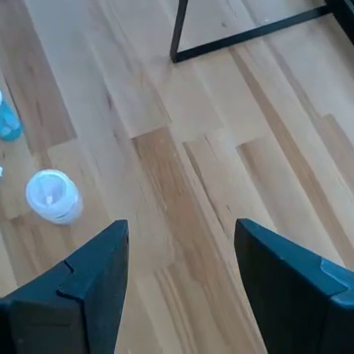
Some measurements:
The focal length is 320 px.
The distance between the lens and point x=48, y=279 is 63 mm.
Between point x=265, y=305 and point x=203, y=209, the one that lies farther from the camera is point x=203, y=209.
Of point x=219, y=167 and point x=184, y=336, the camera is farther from point x=219, y=167.
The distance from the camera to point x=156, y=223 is 280 mm.
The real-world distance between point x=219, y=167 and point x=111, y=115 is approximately 114 mm.
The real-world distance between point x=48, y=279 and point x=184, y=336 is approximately 228 mm.
